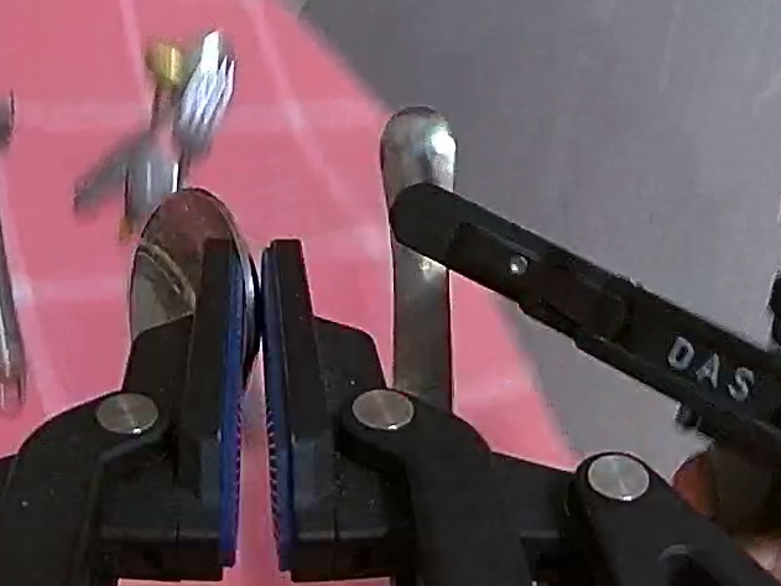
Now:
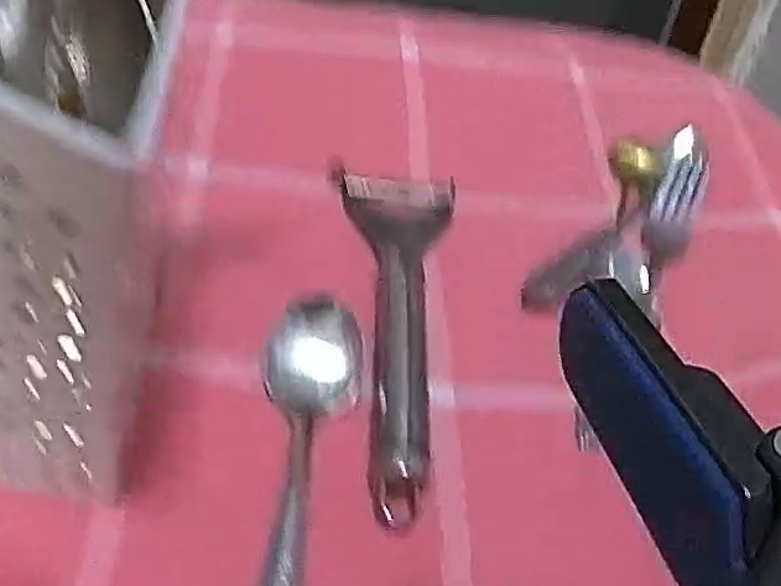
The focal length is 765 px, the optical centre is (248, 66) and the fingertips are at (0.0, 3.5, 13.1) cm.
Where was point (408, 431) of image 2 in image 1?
[3, 327]
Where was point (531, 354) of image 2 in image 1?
[89, 252]
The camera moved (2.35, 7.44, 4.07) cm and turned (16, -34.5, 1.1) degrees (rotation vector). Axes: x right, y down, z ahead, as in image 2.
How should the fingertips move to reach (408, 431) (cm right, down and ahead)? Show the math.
Same point in image 1: (3, 327)
Lens distortion: too large to triangulate
Depth by eye: about 21.9 cm
Right of the camera: about 5.1 cm
Down from the camera: about 11.5 cm
From the fingertips = (right, down, depth) - fingertips = (5.1, 11.5, 21.9) - (0.0, 3.5, 13.1) = (5.1, 8.0, 8.8) cm
Between the fingers? no
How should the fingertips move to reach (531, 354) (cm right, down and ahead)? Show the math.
Same point in image 1: (89, 252)
Lens distortion: too large to triangulate
Depth by eye: about 26.3 cm
Right of the camera: about 10.8 cm
Down from the camera: about 11.0 cm
From the fingertips = (right, down, depth) - fingertips = (10.8, 11.0, 26.3) - (0.0, 3.5, 13.1) = (10.8, 7.5, 13.2) cm
Between the fingers? no
